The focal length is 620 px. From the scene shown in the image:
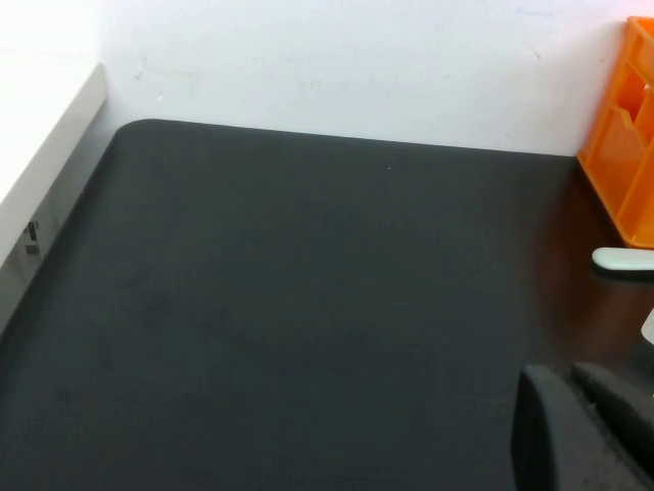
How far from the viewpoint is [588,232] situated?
47.6 cm

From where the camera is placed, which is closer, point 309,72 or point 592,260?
point 592,260

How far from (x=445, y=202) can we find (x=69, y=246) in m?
0.280

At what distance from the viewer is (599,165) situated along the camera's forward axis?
0.515 meters

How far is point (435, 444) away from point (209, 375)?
127 millimetres

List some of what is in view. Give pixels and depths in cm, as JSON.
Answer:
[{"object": "holder", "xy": [626, 143], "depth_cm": 47.3}]

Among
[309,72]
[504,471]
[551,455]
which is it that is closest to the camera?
[551,455]

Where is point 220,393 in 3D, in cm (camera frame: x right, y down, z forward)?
(-5.6, 7.6, 33.6)

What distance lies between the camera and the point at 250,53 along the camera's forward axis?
1.711 feet

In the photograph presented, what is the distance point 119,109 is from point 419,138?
0.895 ft

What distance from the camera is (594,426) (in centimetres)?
8.8

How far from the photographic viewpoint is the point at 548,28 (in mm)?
492

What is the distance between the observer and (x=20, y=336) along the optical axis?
0.355m

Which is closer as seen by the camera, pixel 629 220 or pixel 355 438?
pixel 355 438

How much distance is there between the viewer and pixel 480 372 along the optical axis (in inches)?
14.25

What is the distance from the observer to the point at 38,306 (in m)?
0.374

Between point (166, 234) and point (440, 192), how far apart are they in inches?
8.68

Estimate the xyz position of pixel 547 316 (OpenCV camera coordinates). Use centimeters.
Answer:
(14.5, 4.1, 40.2)
